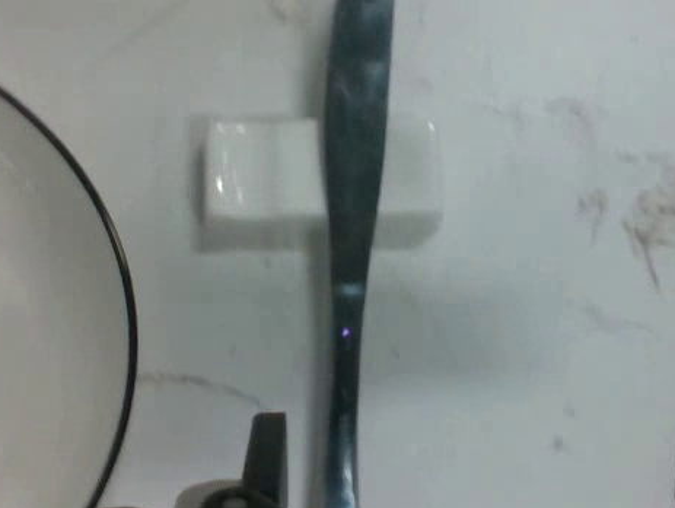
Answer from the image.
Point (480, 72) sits 11.1 inches from the camera.
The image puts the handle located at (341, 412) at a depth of 9.9 inches.
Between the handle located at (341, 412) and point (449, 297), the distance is 1.9 inches.
